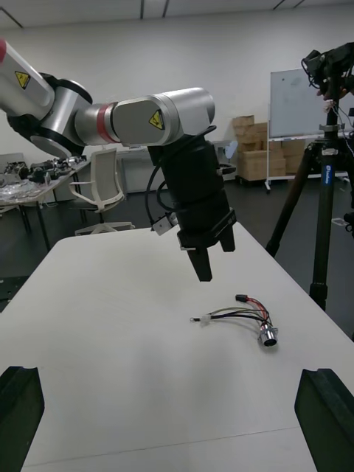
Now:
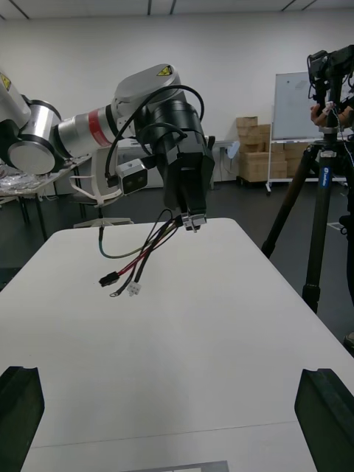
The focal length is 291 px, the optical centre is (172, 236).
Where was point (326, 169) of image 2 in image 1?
[328, 166]
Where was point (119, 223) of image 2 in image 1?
[121, 227]
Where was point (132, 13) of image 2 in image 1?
[125, 18]
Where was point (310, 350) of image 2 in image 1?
[324, 351]
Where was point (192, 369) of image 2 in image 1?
[207, 374]
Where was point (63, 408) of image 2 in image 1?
[80, 420]
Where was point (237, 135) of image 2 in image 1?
[234, 135]
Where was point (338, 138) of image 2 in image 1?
[339, 135]
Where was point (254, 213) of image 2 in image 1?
[255, 212]
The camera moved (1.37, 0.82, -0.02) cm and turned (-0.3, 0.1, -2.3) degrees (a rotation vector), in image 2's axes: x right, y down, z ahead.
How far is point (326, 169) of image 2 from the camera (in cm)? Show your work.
Match in image 1: (328, 166)
Lens distortion: small
With the camera's turn undone = (328, 166) rotated by (0.3, -0.1, 2.3) degrees = (330, 171)
Parallax in x = 330 − 326 = 4 px, too small to triangulate
Estimated depth ≈ 89.0 cm
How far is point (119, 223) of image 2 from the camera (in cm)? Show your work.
Match in image 1: (121, 227)
Lens distortion: small
With the camera's turn undone = (121, 227) rotated by (0.3, -0.1, 2.3) degrees = (121, 223)
Parallax in x = 121 − 119 = 2 px, too small to triangulate
Estimated depth ≈ 301.5 cm
